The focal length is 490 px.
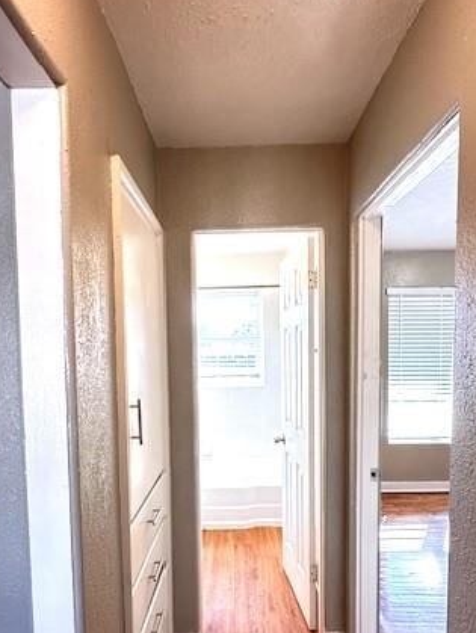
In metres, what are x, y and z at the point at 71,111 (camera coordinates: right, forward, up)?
(-0.36, 1.11, 0.44)

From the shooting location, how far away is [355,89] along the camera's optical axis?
1.83 metres

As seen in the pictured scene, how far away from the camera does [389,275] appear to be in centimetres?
478

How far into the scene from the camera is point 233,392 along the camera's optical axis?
4.24 metres

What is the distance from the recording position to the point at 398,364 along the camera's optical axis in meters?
4.76

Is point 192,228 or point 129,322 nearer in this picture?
point 129,322

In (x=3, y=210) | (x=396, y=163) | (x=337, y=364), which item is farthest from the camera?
(x=337, y=364)

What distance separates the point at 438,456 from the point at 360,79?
154 inches

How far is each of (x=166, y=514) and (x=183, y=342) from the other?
786 mm

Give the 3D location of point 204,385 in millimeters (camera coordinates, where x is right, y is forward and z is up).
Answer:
(-293, 4237, -618)

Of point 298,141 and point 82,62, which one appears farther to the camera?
point 298,141

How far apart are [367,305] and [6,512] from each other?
155 centimetres

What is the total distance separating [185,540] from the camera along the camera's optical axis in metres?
2.22

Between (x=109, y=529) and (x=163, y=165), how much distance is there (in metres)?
1.61

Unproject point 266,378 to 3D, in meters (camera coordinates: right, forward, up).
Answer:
(0.25, 4.24, -0.55)

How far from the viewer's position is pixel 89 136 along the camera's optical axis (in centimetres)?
124

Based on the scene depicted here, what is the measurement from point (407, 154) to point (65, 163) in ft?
3.15

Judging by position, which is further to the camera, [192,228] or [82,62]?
[192,228]

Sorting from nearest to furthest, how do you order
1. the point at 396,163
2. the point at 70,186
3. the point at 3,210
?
1. the point at 70,186
2. the point at 3,210
3. the point at 396,163

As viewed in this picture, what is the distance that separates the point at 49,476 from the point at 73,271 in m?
0.44

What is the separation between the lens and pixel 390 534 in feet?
11.9

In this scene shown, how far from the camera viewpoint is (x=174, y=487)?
88.0 inches

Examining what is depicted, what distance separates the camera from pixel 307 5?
138cm
